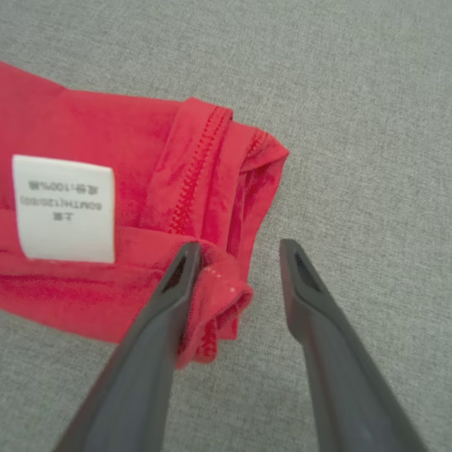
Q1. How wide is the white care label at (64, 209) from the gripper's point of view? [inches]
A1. Roughly 1.1 in.

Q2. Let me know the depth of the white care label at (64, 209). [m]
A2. Depth: 0.092 m.

